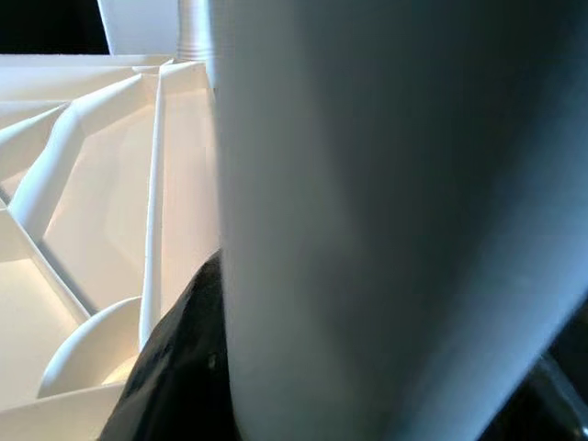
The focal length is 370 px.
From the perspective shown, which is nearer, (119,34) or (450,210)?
(450,210)

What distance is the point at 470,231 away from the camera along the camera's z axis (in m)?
0.056

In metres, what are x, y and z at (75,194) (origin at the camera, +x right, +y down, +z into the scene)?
(-0.136, -0.014, 0.228)

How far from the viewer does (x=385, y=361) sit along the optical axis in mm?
63

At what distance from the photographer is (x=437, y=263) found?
5.9 cm

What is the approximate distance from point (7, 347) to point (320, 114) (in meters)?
0.148

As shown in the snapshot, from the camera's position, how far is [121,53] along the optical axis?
0.516 metres

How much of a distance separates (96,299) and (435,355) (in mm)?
135

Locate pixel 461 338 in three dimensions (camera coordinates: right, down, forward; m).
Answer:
(0.031, 0.022, 0.067)

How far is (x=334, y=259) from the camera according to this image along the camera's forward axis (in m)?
0.056

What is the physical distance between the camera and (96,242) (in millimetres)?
188

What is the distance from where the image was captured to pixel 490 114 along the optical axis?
4.8 cm

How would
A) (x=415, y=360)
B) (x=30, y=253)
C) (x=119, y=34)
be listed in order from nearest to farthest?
(x=415, y=360) < (x=30, y=253) < (x=119, y=34)

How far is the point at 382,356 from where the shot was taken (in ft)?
0.206

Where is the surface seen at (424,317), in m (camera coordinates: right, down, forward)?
(0.023, 0.018, 0.065)

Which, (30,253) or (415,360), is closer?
(415,360)

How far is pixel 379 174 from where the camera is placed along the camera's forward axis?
0.173 ft

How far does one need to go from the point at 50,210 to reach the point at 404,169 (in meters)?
0.221

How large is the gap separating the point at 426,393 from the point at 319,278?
0.029 metres

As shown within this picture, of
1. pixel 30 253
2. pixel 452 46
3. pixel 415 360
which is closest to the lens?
pixel 452 46

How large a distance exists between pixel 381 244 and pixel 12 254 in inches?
7.43

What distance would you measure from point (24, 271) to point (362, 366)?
17.2 cm

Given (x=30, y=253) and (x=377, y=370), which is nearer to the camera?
(x=377, y=370)
